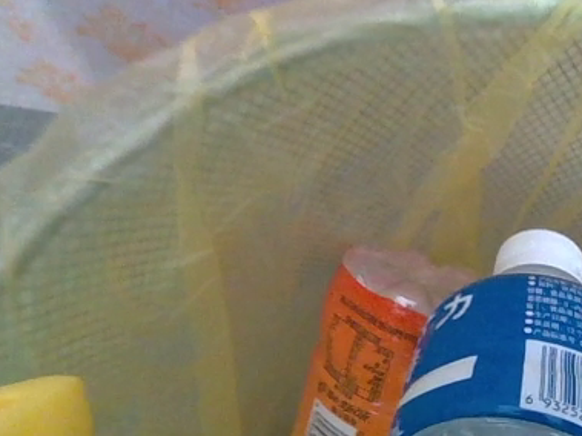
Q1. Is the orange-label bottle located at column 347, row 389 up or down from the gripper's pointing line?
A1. down

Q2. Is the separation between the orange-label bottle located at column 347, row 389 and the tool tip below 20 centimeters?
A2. yes

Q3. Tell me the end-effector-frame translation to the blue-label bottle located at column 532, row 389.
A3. 3.3 centimeters to the right, 2.6 centimeters down, 2.6 centimeters forward

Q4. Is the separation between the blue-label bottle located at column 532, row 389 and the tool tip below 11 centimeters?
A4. yes

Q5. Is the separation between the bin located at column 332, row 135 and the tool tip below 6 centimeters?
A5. no

